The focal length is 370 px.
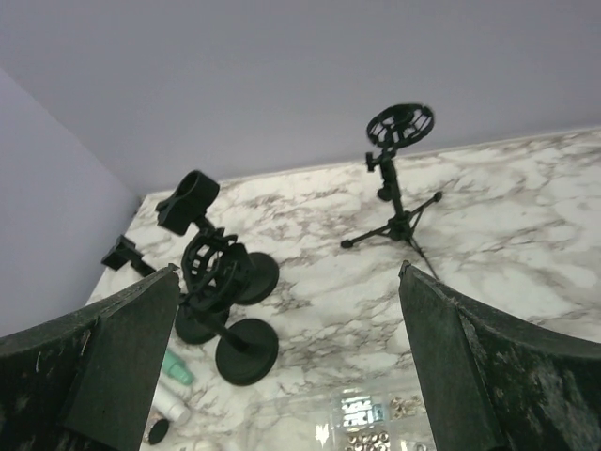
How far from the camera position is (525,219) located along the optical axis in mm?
572

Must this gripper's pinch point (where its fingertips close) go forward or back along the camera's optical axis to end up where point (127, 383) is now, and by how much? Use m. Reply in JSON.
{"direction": "back", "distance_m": 0.044}

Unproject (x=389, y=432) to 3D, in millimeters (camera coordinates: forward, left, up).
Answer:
(459, -108, -257)

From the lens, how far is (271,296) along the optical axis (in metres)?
0.657

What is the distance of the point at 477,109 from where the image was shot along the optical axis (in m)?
0.657

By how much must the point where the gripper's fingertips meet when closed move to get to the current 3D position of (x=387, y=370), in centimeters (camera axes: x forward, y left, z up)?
(35.9, -12.3, -17.8)

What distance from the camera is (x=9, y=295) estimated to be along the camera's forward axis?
0.728 meters

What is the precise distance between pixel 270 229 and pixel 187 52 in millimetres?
367

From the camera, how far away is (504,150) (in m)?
0.669

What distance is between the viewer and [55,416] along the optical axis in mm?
75

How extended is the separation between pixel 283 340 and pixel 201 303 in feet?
0.685

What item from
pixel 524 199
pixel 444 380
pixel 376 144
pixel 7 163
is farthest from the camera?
pixel 7 163

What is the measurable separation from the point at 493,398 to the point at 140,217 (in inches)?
39.46

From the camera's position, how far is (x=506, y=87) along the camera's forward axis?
0.616 m

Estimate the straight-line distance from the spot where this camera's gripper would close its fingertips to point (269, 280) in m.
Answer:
0.522

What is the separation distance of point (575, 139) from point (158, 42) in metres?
0.757

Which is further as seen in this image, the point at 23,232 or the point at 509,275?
the point at 23,232

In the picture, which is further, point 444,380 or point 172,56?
point 172,56

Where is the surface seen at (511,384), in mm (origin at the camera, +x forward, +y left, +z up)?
(71, -41, -31)

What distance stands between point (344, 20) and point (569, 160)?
17.23 inches

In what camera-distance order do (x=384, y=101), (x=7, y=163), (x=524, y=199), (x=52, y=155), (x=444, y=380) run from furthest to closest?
(x=52, y=155) → (x=7, y=163) → (x=384, y=101) → (x=524, y=199) → (x=444, y=380)

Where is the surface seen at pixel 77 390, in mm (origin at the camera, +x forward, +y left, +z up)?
(82, 51, -37)

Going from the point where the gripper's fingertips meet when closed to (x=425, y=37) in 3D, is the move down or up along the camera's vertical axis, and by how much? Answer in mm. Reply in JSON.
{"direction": "up", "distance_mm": 319}

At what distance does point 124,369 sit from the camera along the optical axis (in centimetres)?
10.4

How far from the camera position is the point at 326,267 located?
2.139 feet

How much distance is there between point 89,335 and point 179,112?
0.779 m
